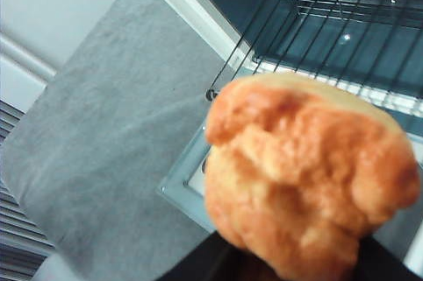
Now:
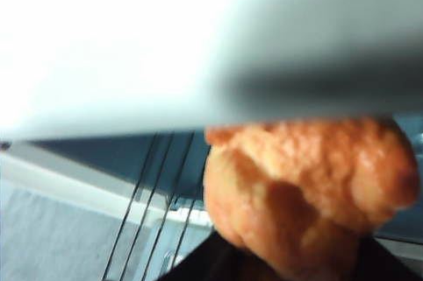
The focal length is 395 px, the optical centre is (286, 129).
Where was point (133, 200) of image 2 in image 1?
[238, 47]
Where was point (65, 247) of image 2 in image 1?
[144, 79]
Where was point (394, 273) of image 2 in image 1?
on the gripper
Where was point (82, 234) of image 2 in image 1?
[161, 73]
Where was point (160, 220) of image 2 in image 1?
[245, 67]
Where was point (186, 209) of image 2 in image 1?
[267, 64]
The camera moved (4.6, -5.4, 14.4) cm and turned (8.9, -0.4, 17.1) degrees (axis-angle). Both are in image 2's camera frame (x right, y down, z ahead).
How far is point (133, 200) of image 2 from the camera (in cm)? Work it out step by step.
In image 1: (238, 47)
Lens distortion: small
With the camera's turn undone = (238, 47) rotated by (-8.9, 0.4, -17.1) degrees = (229, 126)
Shift in x = 229 − 133 = 96 px
Pixels from centre = 229 − 286 = -57 px
Depth = (focal length × move right − pixels from centre × move ahead) / shift = (395 × 4.6 − (-57) × 14.4) / 96 = (1817 − (-820.8)) / 96 = 2637.8 / 96 = 27.5 cm
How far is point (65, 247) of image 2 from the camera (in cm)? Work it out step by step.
In image 1: (144, 79)
Lens distortion: small
With the camera's turn undone = (144, 79) rotated by (-8.9, 0.4, -17.1) degrees = (148, 183)
Shift in x = 148 − 65 = 83 px
Pixels from centre = 148 − 286 = -138 px
Depth = (focal length × move right − pixels from centre × move ahead) / shift = (395 × 4.6 − (-138) × 14.4) / 83 = (1817 − (-1987.2)) / 83 = 3804.2 / 83 = 45.8 cm
